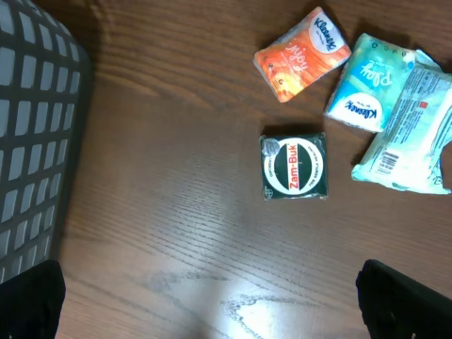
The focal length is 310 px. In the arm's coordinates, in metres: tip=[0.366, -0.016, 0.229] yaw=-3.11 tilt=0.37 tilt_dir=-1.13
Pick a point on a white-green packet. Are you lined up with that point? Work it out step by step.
White-green packet: pixel (422, 132)
Where the gripper would land: (240, 174)
Gap right in the picture: about 0.156 m
Gap up in the picture: about 0.047 m
Picture right, in the arm's axes = (cos(yaw), sin(yaw)) = (cos(-3.11), sin(-3.11)) = (-1.000, -0.032)
Picture up, in the arm's axes = (-sin(yaw), cos(yaw)) = (0.032, -1.000)
Move = gap right * picture right + gap up * picture up = 0.156 * (-1.000, -0.032) + 0.047 * (0.032, -1.000) = (-0.154, -0.052) m
Target = tip + move = (0.366, -0.016) + (-0.154, -0.052) = (0.212, -0.068) m
Length of the move = sqrt((-0.154)^2 + (-0.052)^2) = 0.163 m
Lined up (within 0.02 m)? 0.163 >= 0.02, so no
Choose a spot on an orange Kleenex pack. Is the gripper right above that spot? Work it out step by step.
Orange Kleenex pack: pixel (301, 55)
Where the gripper would land: (240, 174)
Gap right in the picture: about 0.053 m
Gap up in the picture: about 0.114 m
Picture right, in the arm's axes = (cos(yaw), sin(yaw)) = (cos(-3.11), sin(-3.11)) = (-1.000, -0.032)
Picture up, in the arm's axes = (-sin(yaw), cos(yaw)) = (0.032, -1.000)
Move = gap right * picture right + gap up * picture up = 0.053 * (-1.000, -0.032) + 0.114 * (0.032, -1.000) = (-0.049, -0.116) m
Target = tip + move = (0.366, -0.016) + (-0.049, -0.116) = (0.317, -0.132) m
Length of the move = sqrt((-0.049)^2 + (-0.116)^2) = 0.126 m
Lined up (within 0.02 m)? 0.126 >= 0.02, so no
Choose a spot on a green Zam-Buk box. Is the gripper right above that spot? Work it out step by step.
Green Zam-Buk box: pixel (294, 167)
Where the gripper would land: (240, 174)
Gap right in the picture: about 0.052 m
Gap up in the picture: about 0.012 m
Picture right, in the arm's axes = (cos(yaw), sin(yaw)) = (cos(-3.11), sin(-3.11)) = (-1.000, -0.032)
Picture up, in the arm's axes = (-sin(yaw), cos(yaw)) = (0.032, -1.000)
Move = gap right * picture right + gap up * picture up = 0.052 * (-1.000, -0.032) + 0.012 * (0.032, -1.000) = (-0.052, -0.014) m
Target = tip + move = (0.366, -0.016) + (-0.052, -0.014) = (0.314, -0.030) m
Length of the move = sqrt((-0.052)^2 + (-0.014)^2) = 0.054 m
Lined up (within 0.02 m)? 0.054 >= 0.02, so no
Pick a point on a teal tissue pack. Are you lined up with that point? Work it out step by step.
Teal tissue pack: pixel (371, 84)
Where the gripper would land: (240, 174)
Gap right in the picture: about 0.114 m
Gap up in the picture: about 0.089 m
Picture right, in the arm's axes = (cos(yaw), sin(yaw)) = (cos(-3.11), sin(-3.11)) = (-1.000, -0.032)
Picture up, in the arm's axes = (-sin(yaw), cos(yaw)) = (0.032, -1.000)
Move = gap right * picture right + gap up * picture up = 0.114 * (-1.000, -0.032) + 0.089 * (0.032, -1.000) = (-0.111, -0.093) m
Target = tip + move = (0.366, -0.016) + (-0.111, -0.093) = (0.255, -0.109) m
Length of the move = sqrt((-0.111)^2 + (-0.093)^2) = 0.145 m
Lined up (within 0.02 m)? 0.145 >= 0.02, so no
